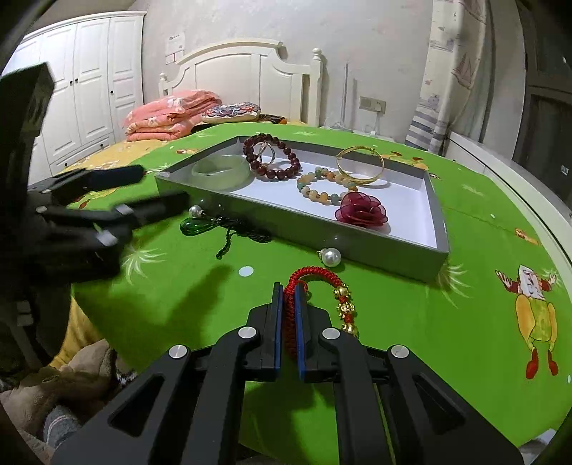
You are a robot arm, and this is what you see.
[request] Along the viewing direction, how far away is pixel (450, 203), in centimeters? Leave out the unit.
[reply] 24.3
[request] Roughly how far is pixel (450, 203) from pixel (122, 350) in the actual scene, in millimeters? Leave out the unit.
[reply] 380
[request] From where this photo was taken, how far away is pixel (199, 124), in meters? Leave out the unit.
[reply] 1.194
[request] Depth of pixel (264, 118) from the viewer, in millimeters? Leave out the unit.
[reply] 1250
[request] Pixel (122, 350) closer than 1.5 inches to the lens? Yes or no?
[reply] No
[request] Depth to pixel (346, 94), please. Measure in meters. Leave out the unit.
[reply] 1.196
